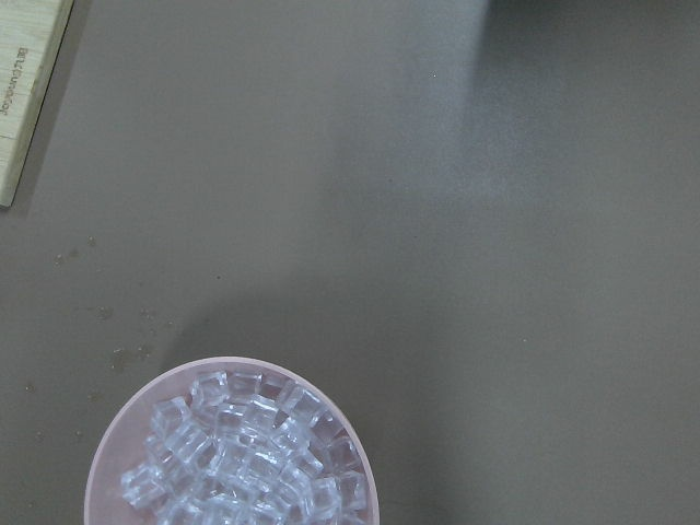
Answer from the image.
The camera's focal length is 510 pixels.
Compare the depth of the spot at pixel 284,413 and the spot at pixel 514,242; which is closer to the camera?
Answer:
the spot at pixel 284,413
So how far away from us is the spot at pixel 476,356 in this picture?
Answer:
approx. 40.5 centimeters
What depth does the camera see the spot at pixel 603,113 at?
Answer:
approx. 41.6 centimeters
